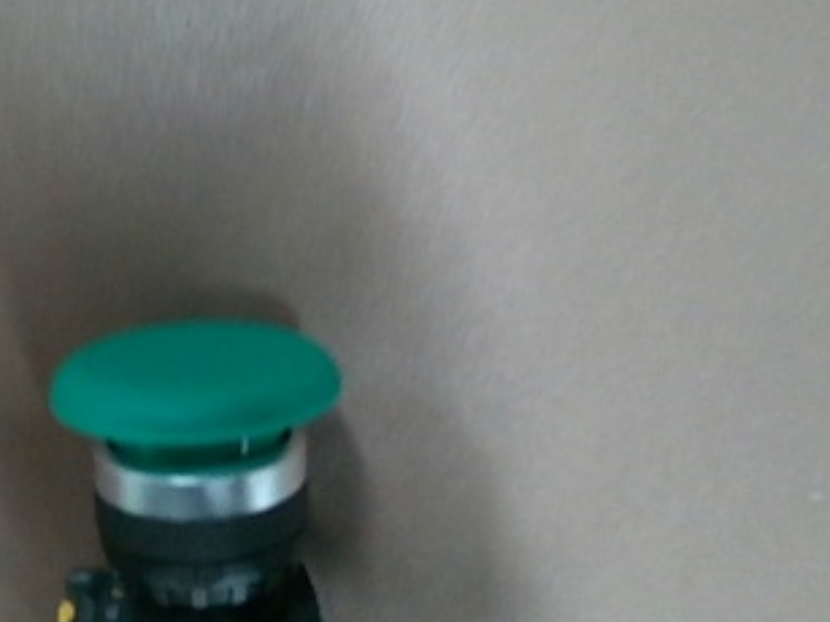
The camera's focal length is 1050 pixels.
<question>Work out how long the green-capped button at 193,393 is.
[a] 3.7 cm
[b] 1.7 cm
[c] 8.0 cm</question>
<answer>a</answer>
